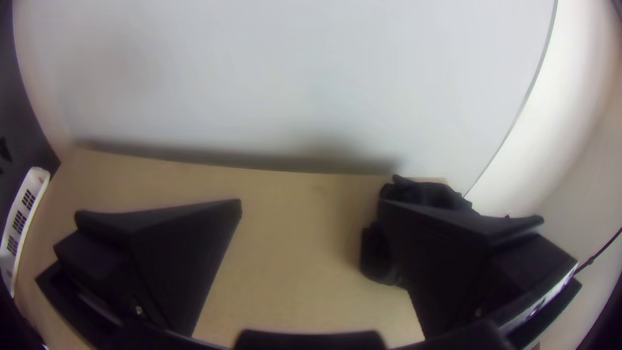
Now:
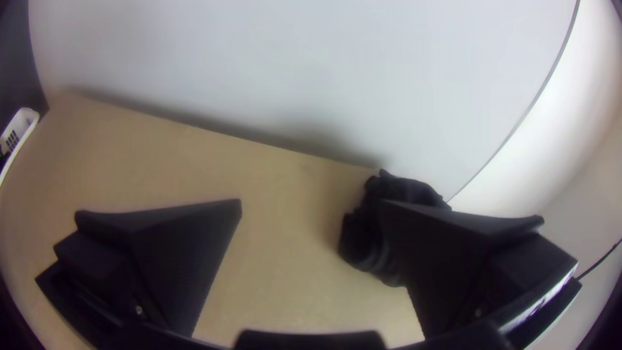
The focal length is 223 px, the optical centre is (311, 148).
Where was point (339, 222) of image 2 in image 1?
[358, 239]
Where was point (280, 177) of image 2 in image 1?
[293, 201]
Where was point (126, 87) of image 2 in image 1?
[131, 132]
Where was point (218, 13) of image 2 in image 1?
[203, 48]
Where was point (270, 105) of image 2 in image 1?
[273, 129]
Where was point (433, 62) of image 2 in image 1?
[428, 54]
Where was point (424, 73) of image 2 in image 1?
[422, 67]
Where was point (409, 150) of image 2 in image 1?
[422, 148]
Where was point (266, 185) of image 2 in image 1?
[280, 212]
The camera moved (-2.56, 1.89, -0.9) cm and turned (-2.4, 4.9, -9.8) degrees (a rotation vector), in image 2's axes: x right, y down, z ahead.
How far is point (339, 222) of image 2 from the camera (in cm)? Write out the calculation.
Match in image 1: (358, 239)
Lens distortion: too large to triangulate
Estimated depth ≈ 38.0 cm
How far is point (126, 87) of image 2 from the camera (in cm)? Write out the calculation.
Match in image 1: (131, 132)
Lens distortion: too large to triangulate
Estimated depth ≈ 51.5 cm
